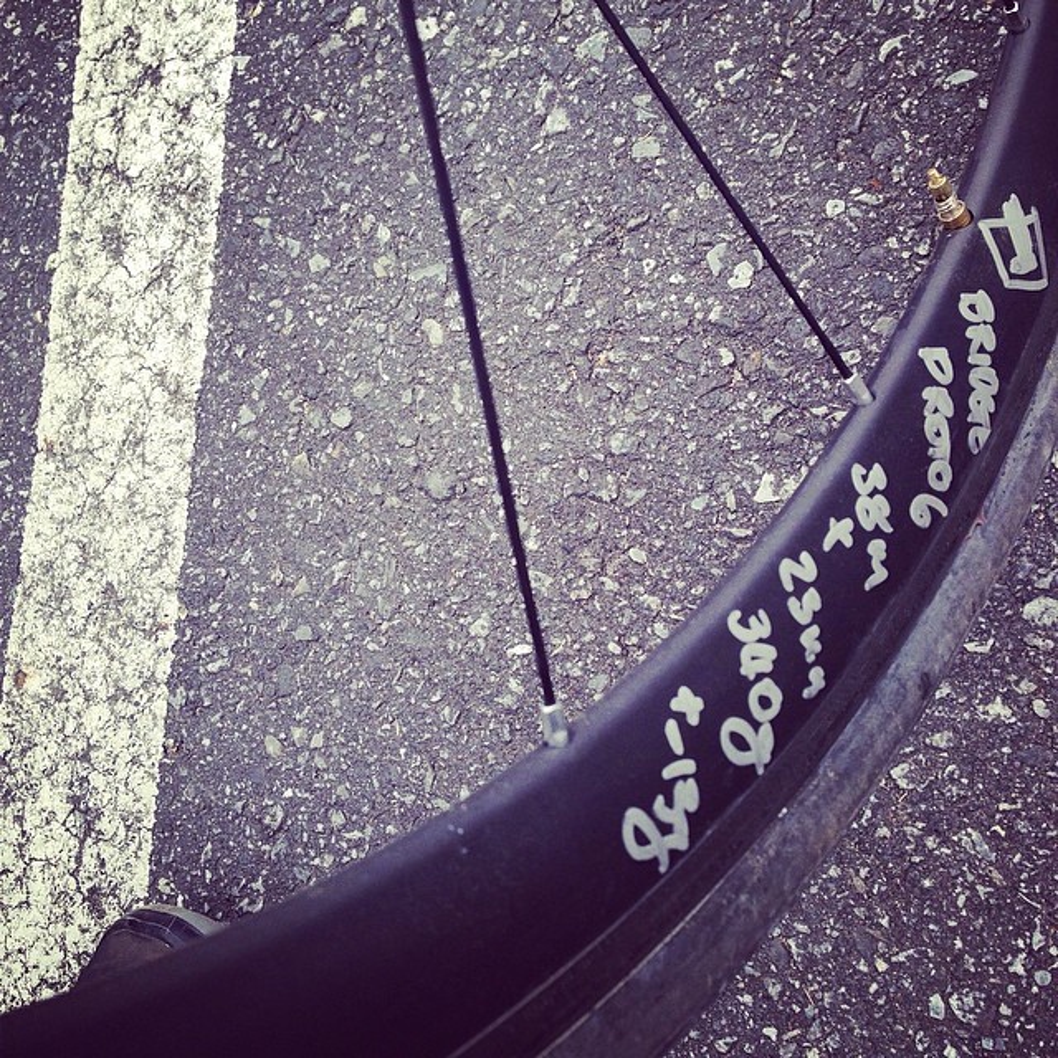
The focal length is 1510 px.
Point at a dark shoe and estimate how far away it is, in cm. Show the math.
Position in the image: (144, 939)
Edges: (78, 977), (204, 915)
Size in the image = √((204 − 78)² + (977 − 915)²) = 140 px
Actual size ≈ 8.5 cm
Depth = focal length × actual size ÷ size in the image = 1510 × 8.5 ÷ 140 = 91.7 cm
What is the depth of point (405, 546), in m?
0.994
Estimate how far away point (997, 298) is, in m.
0.482
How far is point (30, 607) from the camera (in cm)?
109.0
